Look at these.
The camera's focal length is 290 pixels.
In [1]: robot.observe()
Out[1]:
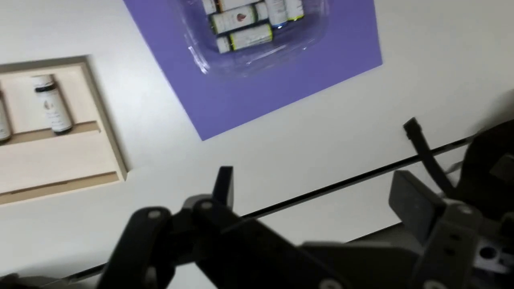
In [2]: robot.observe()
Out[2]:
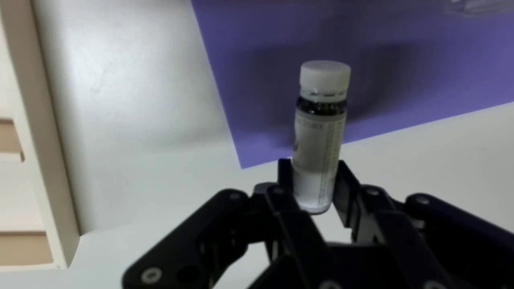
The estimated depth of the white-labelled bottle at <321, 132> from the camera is 14.3 centimetres.
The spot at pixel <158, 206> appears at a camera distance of 22.2 centimetres.
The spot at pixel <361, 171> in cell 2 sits 23.9 centimetres from the camera.
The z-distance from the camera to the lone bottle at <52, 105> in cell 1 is 38.9 centimetres.
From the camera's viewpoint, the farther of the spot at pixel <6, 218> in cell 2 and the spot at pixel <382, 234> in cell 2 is the spot at pixel <6, 218> in cell 2.
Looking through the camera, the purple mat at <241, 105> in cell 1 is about 47.2 centimetres away.
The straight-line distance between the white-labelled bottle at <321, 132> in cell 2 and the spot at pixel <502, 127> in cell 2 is 19.5 centimetres.
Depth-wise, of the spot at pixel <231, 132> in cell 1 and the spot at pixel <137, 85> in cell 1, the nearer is the spot at pixel <137, 85> in cell 1.
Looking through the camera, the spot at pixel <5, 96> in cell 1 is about 38.9 centimetres away.
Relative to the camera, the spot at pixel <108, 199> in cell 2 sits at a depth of 21.2 centimetres.
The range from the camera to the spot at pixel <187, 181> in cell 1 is 51.1 centimetres.
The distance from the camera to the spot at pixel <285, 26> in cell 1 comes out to 43.1 centimetres.
